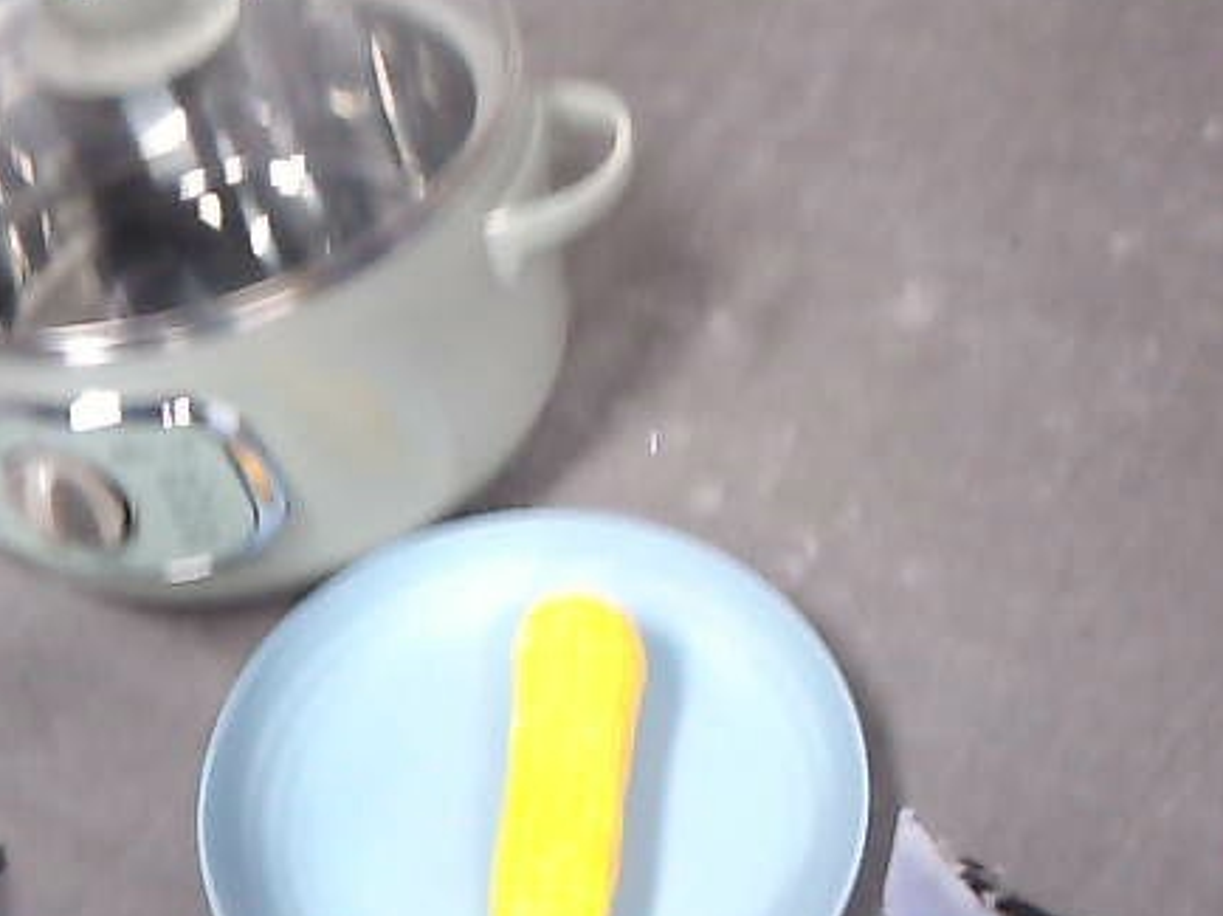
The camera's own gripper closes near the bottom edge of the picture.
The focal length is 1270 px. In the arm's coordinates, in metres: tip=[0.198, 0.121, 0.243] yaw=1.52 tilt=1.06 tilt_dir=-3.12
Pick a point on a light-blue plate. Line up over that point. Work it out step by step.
Light-blue plate: at (333, 807)
Spot straight below the gripper: below the image
Offset right in the image ≈ -0.068 m
Offset up in the image ≈ 0.146 m
Image right, in the arm's axes = (cos(yaw), sin(yaw)) = (cos(1.52), sin(1.52)) = (0.051, 0.999)
Image up, in the arm's axes = (-sin(yaw), cos(yaw)) = (-0.999, 0.051)
Move = offset right · image right + offset up · image up = -0.068 · (0.051, 0.999) + 0.146 · (-0.999, 0.051) = (-0.149, -0.060) m
Goal = tip + move = (0.198, 0.121) + (-0.149, -0.060) = (0.049, 0.061) m
Distance to move = √((-0.149)² + (-0.060)²) = 0.161 m
Lined up before the move (within 0.02 m)? 0.161 ≥ 0.02, so no
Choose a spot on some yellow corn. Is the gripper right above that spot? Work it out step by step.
Yellow corn: at (567, 753)
Spot straight below the gripper: below the image
Offset right in the image ≈ 0.007 m
Offset up in the image ≈ 0.139 m
Image right, in the arm's axes = (cos(yaw), sin(yaw)) = (cos(1.52), sin(1.52)) = (0.051, 0.999)
Image up, in the arm's axes = (-sin(yaw), cos(yaw)) = (-0.999, 0.051)
Move = offset right · image right + offset up · image up = 0.007 · (0.051, 0.999) + 0.139 · (-0.999, 0.051) = (-0.139, 0.014) m
Goal = tip + move = (0.198, 0.121) + (-0.139, 0.014) = (0.059, 0.135) m
Distance to move = √((-0.139)² + 0.014²) = 0.140 m
Lined up (within 0.02 m)? 0.140 ≥ 0.02, so no
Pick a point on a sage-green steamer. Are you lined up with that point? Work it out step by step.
Sage-green steamer: at (356, 381)
Spot straight below the gripper: below the image
Offset right in the image ≈ -0.049 m
Offset up in the image ≈ 0.233 m
Image right, in the arm's axes = (cos(yaw), sin(yaw)) = (cos(1.52), sin(1.52)) = (0.051, 0.999)
Image up, in the arm's axes = (-sin(yaw), cos(yaw)) = (-0.999, 0.051)
Move = offset right · image right + offset up · image up = -0.049 · (0.051, 0.999) + 0.233 · (-0.999, 0.051) = (-0.235, -0.037) m
Goal = tip + move = (0.198, 0.121) + (-0.235, -0.037) = (-0.037, 0.084) m
Distance to move = √((-0.235)² + (-0.037)²) = 0.238 m
Lined up (within 0.02 m)? 0.238 ≥ 0.02, so no
